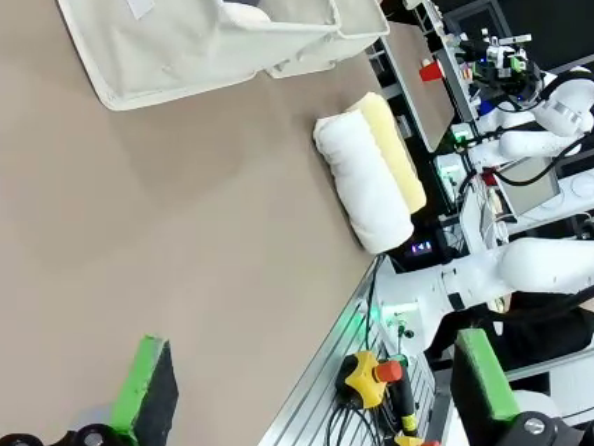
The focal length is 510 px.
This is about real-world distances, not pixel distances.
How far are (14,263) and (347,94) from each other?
758mm

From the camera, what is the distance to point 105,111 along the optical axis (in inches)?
15.28

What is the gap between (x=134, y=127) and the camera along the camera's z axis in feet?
1.36

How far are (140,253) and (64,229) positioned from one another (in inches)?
2.75

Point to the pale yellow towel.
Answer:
[400,151]

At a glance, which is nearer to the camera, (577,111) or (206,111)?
(206,111)

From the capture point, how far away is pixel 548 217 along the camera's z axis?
3724 mm

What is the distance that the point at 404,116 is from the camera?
1.99 m

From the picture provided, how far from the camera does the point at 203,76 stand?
0.44 m

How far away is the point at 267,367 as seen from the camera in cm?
47.1

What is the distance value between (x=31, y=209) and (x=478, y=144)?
2.00m

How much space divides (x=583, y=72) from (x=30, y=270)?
1.14 metres

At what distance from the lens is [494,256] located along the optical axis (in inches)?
39.69

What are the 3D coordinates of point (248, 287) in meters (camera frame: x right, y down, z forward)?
(-0.047, 0.062, 0.486)

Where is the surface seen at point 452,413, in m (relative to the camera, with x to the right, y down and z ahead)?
(0.394, 0.489, 1.196)

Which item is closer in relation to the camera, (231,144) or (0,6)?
(0,6)

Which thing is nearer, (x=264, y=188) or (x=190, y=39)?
(x=190, y=39)

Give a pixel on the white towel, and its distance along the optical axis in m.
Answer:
[358,179], 0.711 m

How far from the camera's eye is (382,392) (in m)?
0.85
